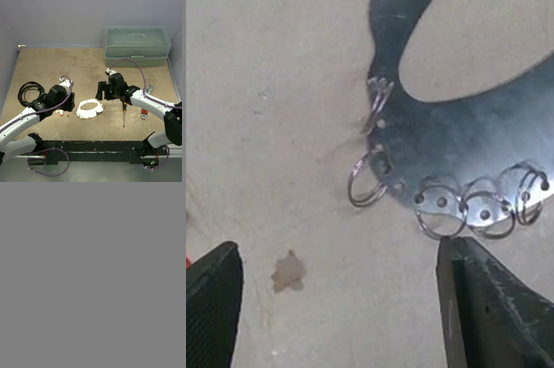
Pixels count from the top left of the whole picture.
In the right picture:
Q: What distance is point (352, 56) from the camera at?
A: 24.8 centimeters.
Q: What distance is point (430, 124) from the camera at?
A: 25.7 centimeters.
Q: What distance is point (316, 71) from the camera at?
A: 24.7 centimeters.
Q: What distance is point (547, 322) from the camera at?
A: 9.8 centimeters.
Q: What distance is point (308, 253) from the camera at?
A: 25.7 centimeters.
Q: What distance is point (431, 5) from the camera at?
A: 25.0 centimeters.
